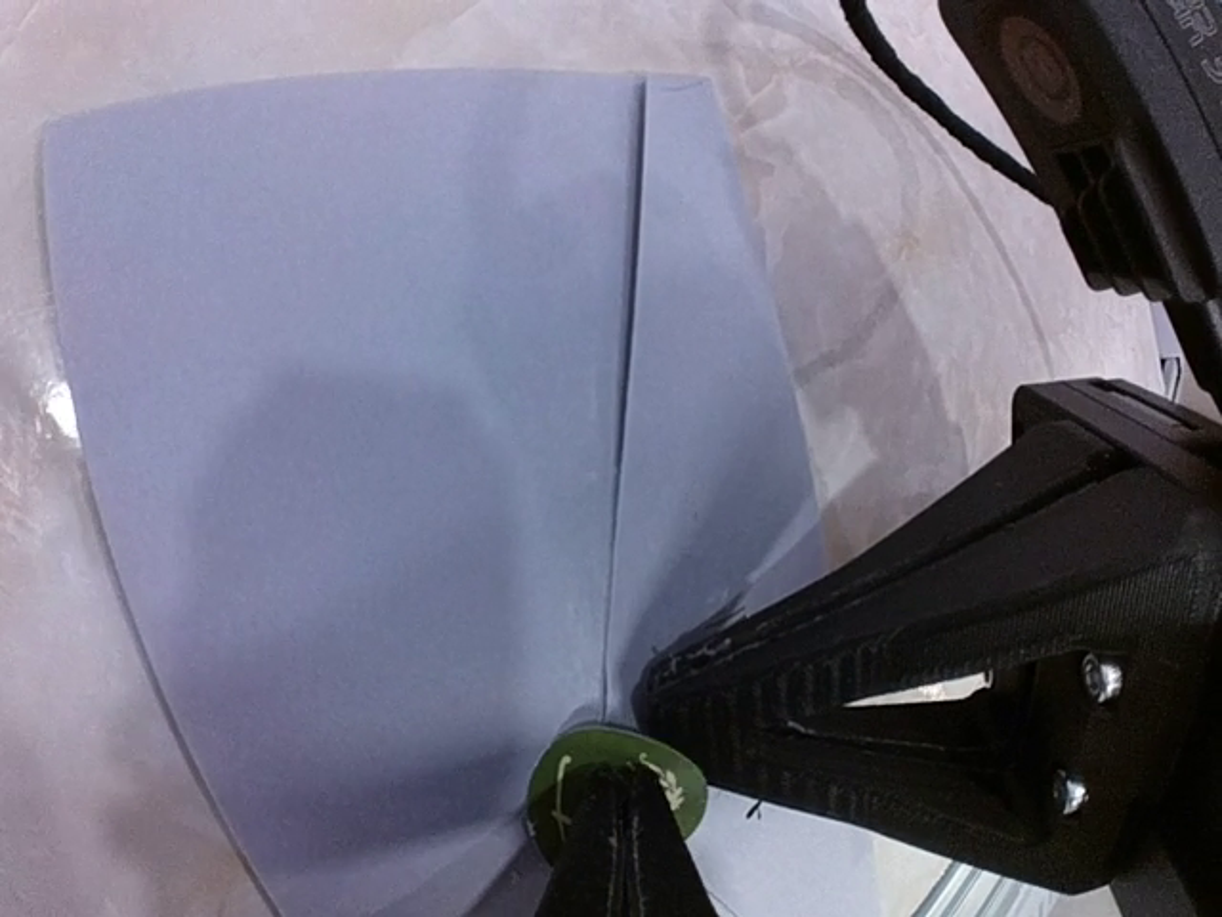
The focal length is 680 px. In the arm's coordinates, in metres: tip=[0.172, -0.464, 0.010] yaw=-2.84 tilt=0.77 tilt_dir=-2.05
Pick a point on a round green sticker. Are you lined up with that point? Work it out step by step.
Round green sticker: pixel (615, 746)
Going straight down, the gripper lands at: (610, 787)
Error right in the picture ≈ -0.002 m
Error up in the picture ≈ 0.009 m
Picture right, in the arm's axes = (cos(yaw), sin(yaw)) = (cos(-2.84), sin(-2.84)) = (-0.955, -0.297)
Picture up, in the arm's axes = (-sin(yaw), cos(yaw)) = (0.297, -0.955)
Move = error right × picture right + error up × picture up = -0.002 × (-0.955, -0.297) + 0.009 × (0.297, -0.955) = (0.005, -0.008) m
Target = tip + move = (0.172, -0.464) + (0.005, -0.008) = (0.177, -0.472) m
Length of the move = √(0.005² + (-0.008)²) = 0.009 m
Lined up (within 0.02 m)? 0.009 < 0.02, so yes
